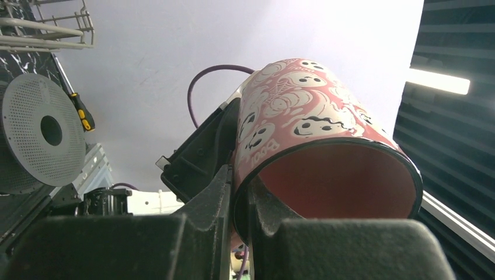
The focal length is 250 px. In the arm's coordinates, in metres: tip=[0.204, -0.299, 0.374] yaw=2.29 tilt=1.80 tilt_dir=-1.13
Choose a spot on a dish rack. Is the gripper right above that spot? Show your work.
Dish rack: pixel (17, 39)
Going straight down, the gripper lands at: (238, 172)
Error right in the picture ≈ -0.226 m
Error up in the picture ≈ 0.062 m
Picture right, in the arm's axes = (cos(yaw), sin(yaw)) = (cos(2.29), sin(2.29)) = (-0.659, 0.752)
Picture up, in the arm's axes = (-sin(yaw), cos(yaw)) = (-0.752, -0.659)
Move = error right × picture right + error up × picture up = -0.226 × (-0.659, 0.752) + 0.062 × (-0.752, -0.659) = (0.102, -0.211) m
Goal = tip + move = (0.204, -0.299) + (0.102, -0.211) = (0.306, -0.510) m
Length of the move = √(0.102² + (-0.211)²) = 0.234 m
Lined up (within 0.02 m)? 0.234 ≥ 0.02, so no
